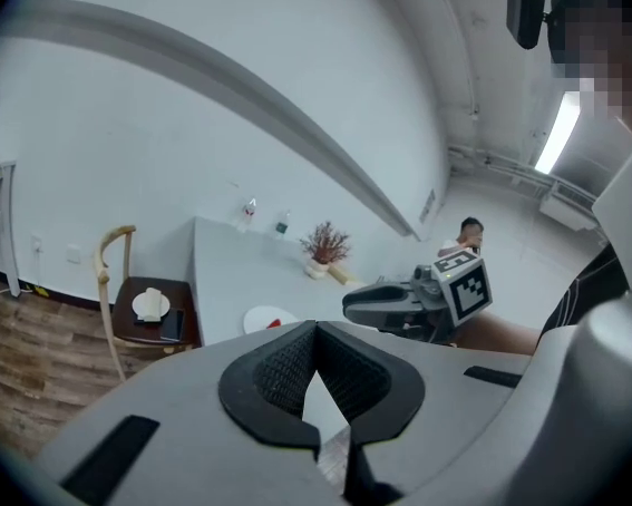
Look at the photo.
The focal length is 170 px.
Work out how far the surface at (289, 385) is from the camera's viewpoint. In cm, please. Format: JSON
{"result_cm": 7.4}
Find the distance between the surface at (404, 176) and the camera. In cm, please. Format: JSON
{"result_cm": 154.8}
Give the 3D distance separating the surface at (289, 385) and the surface at (430, 249). In cm, please. Format: JSON
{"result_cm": 364.3}
